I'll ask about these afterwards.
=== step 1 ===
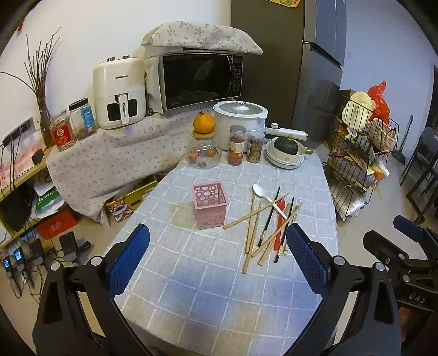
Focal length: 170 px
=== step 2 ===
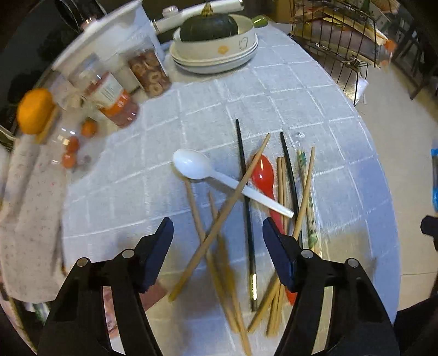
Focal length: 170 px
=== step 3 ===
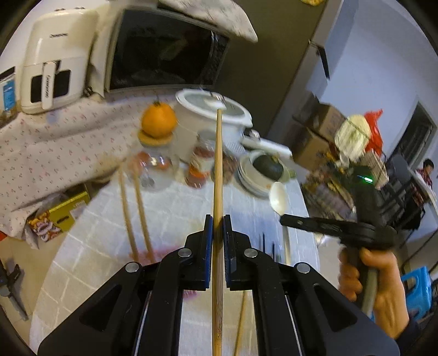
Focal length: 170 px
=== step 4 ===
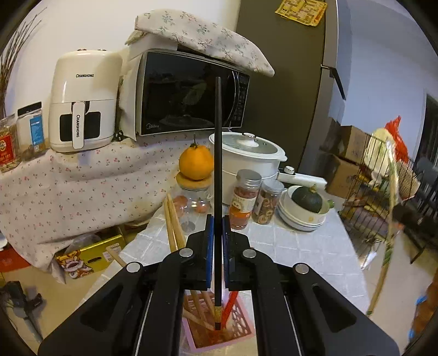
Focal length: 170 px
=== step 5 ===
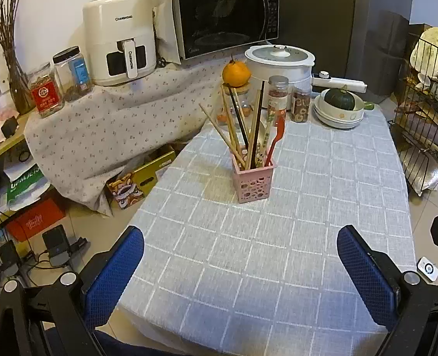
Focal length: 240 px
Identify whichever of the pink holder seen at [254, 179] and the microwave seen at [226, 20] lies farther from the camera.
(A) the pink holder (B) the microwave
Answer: (B)
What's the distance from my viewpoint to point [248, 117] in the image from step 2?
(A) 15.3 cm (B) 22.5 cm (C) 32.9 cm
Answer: (B)
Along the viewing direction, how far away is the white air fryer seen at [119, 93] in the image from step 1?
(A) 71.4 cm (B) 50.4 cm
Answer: (B)
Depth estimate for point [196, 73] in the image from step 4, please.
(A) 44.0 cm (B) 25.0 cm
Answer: (A)
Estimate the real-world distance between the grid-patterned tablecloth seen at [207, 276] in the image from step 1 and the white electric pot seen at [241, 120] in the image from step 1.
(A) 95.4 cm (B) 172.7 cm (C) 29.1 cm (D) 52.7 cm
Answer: (D)
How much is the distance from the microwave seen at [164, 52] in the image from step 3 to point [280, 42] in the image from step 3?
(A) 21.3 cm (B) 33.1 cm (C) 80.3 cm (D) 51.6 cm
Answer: (D)
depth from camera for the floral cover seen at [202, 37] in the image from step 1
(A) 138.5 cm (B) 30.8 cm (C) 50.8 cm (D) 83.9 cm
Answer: (C)
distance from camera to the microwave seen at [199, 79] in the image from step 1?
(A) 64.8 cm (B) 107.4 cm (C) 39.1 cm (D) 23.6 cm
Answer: (A)
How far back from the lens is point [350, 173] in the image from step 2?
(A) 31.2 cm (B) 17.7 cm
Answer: (B)
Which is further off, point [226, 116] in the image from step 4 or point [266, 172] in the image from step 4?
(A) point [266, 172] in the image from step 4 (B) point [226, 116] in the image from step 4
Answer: (B)
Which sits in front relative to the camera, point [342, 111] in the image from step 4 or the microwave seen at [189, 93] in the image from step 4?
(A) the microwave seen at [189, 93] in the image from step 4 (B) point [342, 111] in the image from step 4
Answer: (A)
